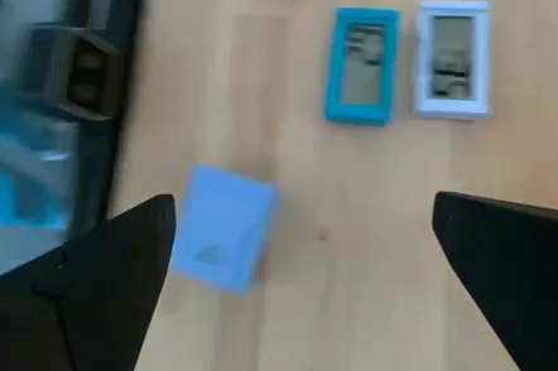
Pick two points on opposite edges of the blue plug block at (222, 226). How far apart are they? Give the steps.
Real span: about 5.5 cm
Endpoints: (205, 281), (238, 175)
Apparent span = sqrt((238 - 205)^2 + (281 - 175)^2) = 111 px
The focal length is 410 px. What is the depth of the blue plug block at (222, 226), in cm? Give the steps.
Distance from the camera = focal length * real span / apparent span = 410 * 5.5 / 111 = 20.3 cm
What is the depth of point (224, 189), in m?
0.209
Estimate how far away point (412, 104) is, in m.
0.227
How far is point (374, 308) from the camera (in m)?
0.212
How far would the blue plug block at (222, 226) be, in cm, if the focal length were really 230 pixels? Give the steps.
Distance from the camera = focal length * real span / apparent span = 230 * 5.5 / 111 = 11.4 cm
